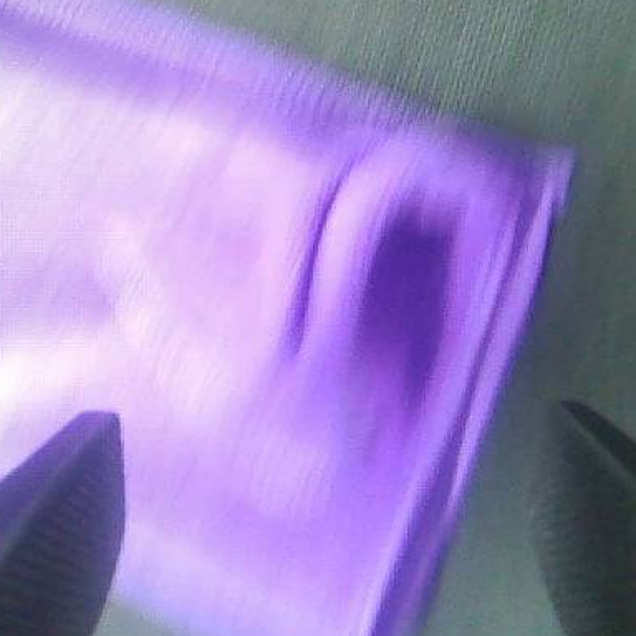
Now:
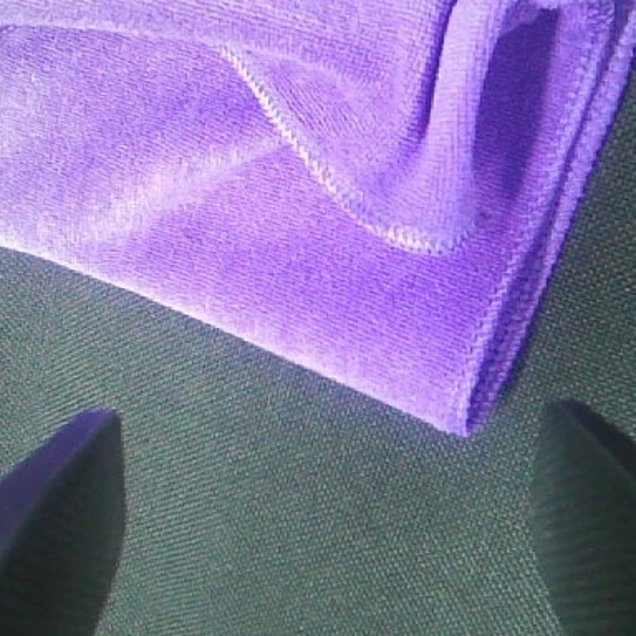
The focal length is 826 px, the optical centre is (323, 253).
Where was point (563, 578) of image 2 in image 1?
on the gripper
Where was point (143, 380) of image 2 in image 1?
hidden
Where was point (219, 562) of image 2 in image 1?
out of view
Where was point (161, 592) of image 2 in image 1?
out of view
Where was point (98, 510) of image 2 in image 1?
on the gripper
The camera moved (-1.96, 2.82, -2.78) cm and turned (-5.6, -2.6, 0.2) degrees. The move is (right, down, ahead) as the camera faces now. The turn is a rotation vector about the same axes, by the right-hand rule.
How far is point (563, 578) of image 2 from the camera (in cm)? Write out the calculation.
In image 1: it moves with the camera, so can't triangulate
Depth: about 11.0 cm
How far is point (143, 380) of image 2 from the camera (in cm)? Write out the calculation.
In image 1: hidden, so can't triangulate
Depth: about 29.9 cm
